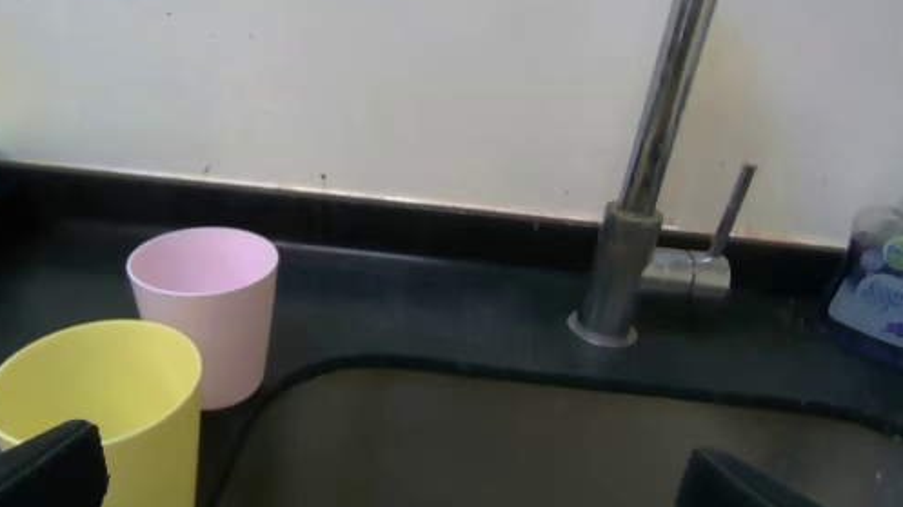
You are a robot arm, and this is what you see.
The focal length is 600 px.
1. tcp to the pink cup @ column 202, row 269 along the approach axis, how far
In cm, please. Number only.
22
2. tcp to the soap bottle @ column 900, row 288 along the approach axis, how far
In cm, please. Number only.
26
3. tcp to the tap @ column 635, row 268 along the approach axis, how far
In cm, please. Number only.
26
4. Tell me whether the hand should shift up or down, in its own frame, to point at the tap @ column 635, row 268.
down
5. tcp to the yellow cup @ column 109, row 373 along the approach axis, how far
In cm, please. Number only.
13
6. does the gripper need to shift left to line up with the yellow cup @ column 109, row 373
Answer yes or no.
Yes.
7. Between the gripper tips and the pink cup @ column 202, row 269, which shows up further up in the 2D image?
The pink cup @ column 202, row 269.
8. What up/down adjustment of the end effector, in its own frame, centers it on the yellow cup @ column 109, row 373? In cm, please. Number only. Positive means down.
9
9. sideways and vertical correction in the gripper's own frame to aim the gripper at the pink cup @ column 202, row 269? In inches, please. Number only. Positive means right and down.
-4, 4
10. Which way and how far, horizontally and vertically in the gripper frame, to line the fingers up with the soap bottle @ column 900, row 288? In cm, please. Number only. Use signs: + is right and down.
32, 12
